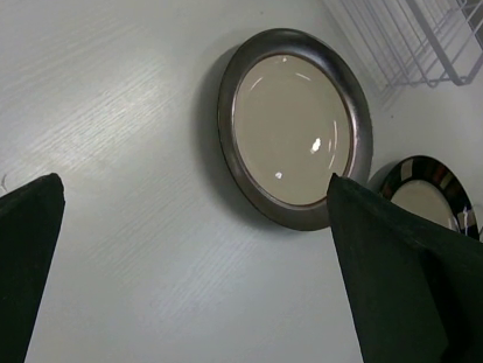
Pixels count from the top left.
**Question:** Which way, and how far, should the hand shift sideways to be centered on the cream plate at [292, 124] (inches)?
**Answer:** right by 3.8in

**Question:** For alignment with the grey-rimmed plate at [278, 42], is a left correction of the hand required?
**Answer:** no

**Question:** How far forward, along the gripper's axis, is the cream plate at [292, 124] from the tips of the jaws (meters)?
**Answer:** 0.253m

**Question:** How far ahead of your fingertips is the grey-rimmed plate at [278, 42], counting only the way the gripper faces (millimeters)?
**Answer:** 316mm

